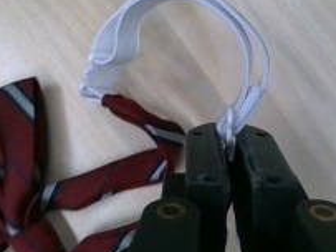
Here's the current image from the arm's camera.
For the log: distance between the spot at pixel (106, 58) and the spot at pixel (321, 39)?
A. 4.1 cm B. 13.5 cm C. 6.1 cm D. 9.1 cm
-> D.
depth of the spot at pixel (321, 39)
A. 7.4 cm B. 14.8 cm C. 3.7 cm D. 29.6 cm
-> B.
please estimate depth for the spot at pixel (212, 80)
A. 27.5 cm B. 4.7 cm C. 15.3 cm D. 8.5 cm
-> C.
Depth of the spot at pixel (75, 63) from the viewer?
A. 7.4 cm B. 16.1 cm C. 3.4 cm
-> B.
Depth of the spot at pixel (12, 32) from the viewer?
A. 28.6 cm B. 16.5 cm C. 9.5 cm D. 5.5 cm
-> B.
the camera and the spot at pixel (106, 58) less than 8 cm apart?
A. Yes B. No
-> B.
